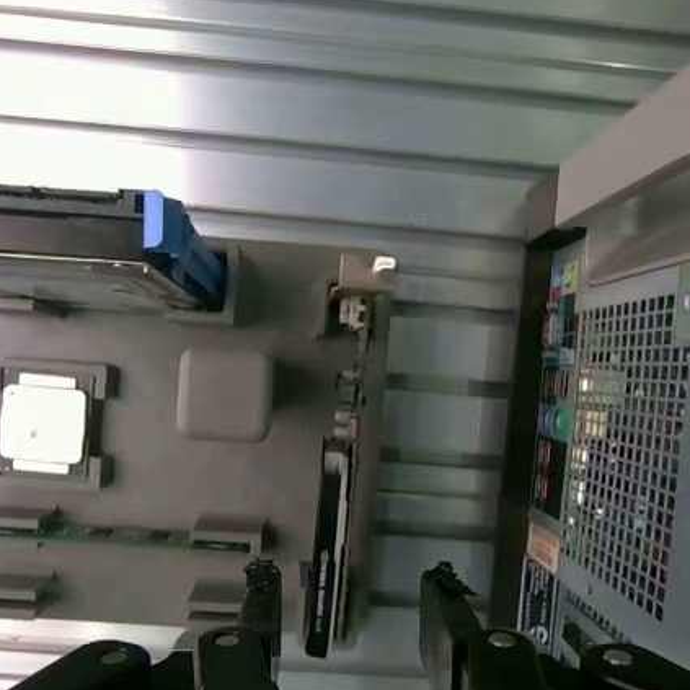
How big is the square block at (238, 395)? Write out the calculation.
Actual span ≈ 2.9 cm
Endpoints: (179, 393), (272, 397)
Span in the image = sqrt((272 - 179)^2 + (397 - 393)^2) = 93 px
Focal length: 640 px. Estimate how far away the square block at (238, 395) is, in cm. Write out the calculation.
Depth = focal length * actual span / span in the image = 640 * 2.9 / 93 = 20.0 cm
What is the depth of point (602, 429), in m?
0.267
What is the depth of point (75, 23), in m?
0.341
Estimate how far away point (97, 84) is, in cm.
34.2
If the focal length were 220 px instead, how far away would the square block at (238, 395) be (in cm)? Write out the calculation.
Depth = focal length * actual span / span in the image = 220 * 2.9 / 93 = 6.9 cm
